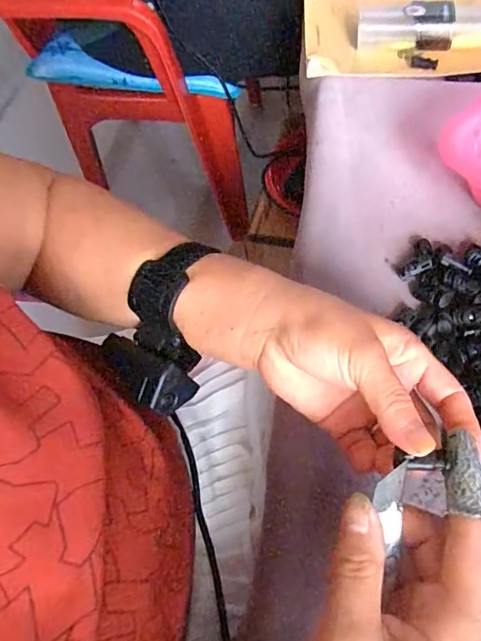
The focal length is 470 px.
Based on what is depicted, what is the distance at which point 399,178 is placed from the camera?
15.50 inches

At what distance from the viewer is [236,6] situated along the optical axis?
689 mm

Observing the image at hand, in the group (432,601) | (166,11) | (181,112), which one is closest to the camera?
(432,601)

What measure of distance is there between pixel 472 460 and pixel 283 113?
746 mm

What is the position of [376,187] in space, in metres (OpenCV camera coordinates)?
(0.125, -0.118, 0.391)

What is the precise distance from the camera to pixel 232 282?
274 millimetres

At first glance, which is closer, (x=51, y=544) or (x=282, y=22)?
(x=51, y=544)

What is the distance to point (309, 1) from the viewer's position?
514 mm

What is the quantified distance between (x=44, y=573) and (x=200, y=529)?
169 millimetres

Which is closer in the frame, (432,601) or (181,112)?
(432,601)

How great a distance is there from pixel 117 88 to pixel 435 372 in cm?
74.8

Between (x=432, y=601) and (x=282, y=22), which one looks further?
(x=282, y=22)

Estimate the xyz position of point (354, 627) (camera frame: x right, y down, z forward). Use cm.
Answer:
(4.9, 12.4, 18.8)

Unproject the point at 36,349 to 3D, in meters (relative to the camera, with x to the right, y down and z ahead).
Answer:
(-0.090, 0.012, 0.235)

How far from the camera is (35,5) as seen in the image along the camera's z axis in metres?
0.615

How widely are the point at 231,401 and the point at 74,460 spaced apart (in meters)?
0.215

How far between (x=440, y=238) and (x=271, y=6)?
1.739ft

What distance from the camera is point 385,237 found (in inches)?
14.55

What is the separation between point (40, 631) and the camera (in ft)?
0.659

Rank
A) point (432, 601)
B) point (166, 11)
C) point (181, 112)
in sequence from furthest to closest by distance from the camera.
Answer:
point (181, 112)
point (166, 11)
point (432, 601)

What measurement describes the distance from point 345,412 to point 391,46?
0.405 m

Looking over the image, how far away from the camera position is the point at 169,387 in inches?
11.52

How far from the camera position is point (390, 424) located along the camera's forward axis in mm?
219
